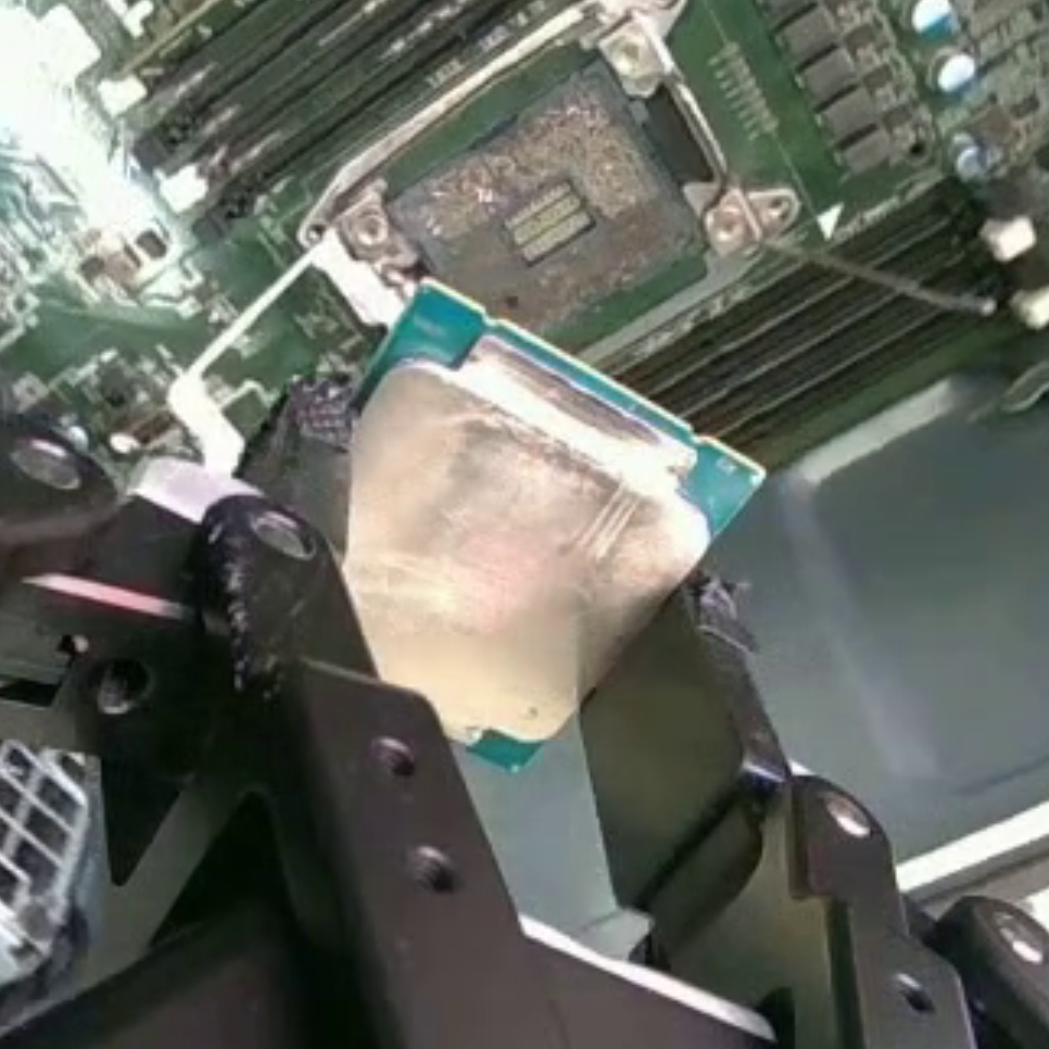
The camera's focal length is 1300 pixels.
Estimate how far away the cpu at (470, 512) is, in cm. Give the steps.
Actual size ≈ 4.1 cm
Opposite edges: (349, 431), (639, 624)
Size in pixels = √((639 − 349)² + (624 − 431)²) = 348 px
Distance from the camera = focal length × actual size / size in pixels = 1300 × 4.1 / 348 = 15.3 cm
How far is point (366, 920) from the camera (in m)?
0.07
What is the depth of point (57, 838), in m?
0.38
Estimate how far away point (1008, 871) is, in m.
0.22
